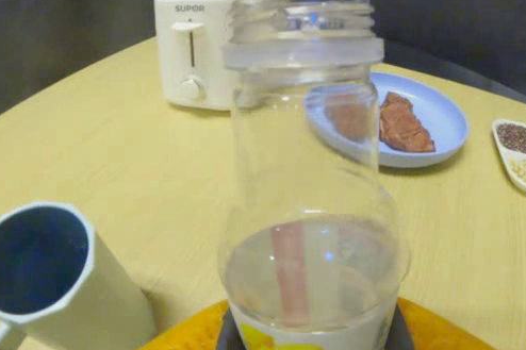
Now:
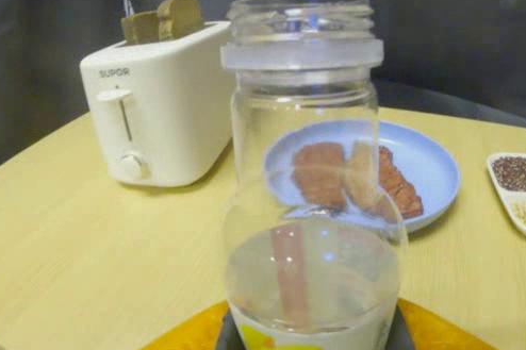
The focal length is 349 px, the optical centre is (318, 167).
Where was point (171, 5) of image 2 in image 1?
out of view
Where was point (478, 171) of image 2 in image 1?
[484, 130]
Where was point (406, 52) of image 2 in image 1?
[432, 25]
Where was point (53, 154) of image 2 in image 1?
[98, 83]
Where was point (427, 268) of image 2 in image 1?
[433, 201]
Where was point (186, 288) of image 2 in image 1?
[232, 194]
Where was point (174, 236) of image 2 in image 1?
[222, 153]
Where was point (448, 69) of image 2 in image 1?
[470, 46]
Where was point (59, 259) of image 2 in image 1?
[108, 169]
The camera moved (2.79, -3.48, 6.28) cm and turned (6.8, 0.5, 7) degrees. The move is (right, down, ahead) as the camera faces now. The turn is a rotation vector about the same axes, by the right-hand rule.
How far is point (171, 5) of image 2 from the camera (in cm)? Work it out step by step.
Match in image 1: out of view, so can't triangulate
Depth ≈ 34.4 cm
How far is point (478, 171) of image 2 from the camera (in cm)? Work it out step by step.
Match in image 1: (484, 130)
Lens distortion: too large to triangulate
Depth ≈ 36.6 cm
